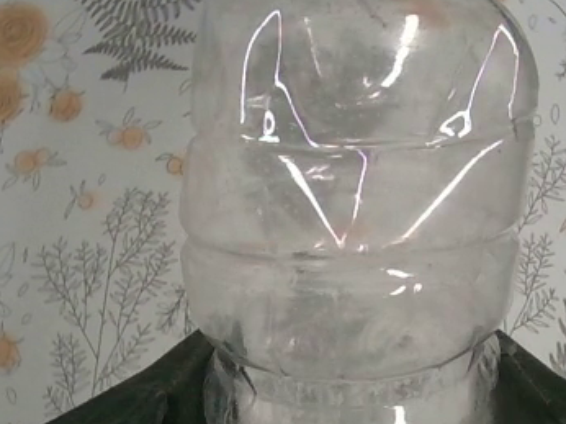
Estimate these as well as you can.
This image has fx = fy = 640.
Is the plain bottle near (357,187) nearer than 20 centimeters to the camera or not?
yes
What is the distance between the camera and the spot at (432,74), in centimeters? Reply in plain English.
The depth of the spot at (432,74) is 10.0 centimeters.
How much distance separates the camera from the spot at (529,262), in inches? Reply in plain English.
Looking through the camera, the spot at (529,262) is about 12.7 inches away.
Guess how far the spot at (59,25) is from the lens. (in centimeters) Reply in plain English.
In this image, the depth of the spot at (59,25) is roughly 39.2 centimeters.
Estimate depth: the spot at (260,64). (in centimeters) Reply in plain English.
In this image, the depth of the spot at (260,64) is roughly 10.3 centimeters.
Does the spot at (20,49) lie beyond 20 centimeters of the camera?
yes
